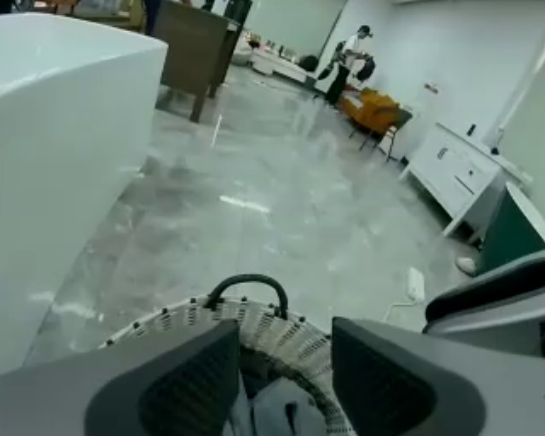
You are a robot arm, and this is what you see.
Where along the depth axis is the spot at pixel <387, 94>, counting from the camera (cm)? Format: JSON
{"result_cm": 399.3}
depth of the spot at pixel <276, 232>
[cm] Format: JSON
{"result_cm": 120.1}
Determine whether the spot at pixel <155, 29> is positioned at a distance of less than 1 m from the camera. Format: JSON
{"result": false}
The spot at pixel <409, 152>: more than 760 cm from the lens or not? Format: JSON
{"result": false}
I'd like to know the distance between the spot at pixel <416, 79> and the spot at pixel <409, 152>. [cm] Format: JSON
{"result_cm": 126.8}
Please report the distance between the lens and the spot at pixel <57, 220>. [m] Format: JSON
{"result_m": 0.538}
